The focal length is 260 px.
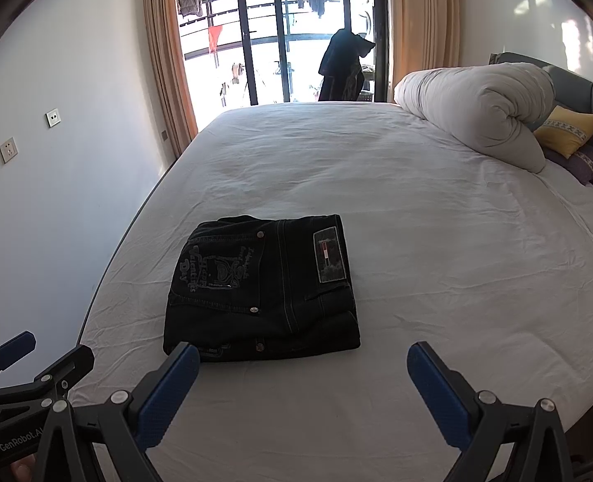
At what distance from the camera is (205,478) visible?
0.137m

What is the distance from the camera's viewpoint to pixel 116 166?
58.71 inches

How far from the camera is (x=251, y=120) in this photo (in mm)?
1079

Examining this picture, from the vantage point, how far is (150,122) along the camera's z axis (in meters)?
1.889

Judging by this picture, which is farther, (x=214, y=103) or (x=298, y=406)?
(x=214, y=103)

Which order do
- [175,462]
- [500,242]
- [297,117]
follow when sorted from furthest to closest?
[297,117]
[500,242]
[175,462]

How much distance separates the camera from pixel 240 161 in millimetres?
677

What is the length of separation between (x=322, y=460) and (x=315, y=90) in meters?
3.829

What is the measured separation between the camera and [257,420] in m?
0.188

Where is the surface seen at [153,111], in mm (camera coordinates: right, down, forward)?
(-1343, -1271, 1915)

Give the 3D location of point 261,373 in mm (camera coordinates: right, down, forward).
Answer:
(-36, 131, 227)

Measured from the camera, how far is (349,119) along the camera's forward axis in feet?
3.393

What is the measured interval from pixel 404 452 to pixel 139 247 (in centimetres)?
49.8

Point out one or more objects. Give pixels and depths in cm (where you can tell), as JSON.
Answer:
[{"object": "yellow cushion", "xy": [569, 130]}, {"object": "rolled pale grey duvet", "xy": [480, 107], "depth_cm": 63.6}, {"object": "purple pillow", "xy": [579, 161]}]

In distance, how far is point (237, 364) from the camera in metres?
0.235

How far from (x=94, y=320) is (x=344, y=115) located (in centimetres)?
119.1

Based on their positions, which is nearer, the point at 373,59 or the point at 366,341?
the point at 366,341

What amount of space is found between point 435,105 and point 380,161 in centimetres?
62.7
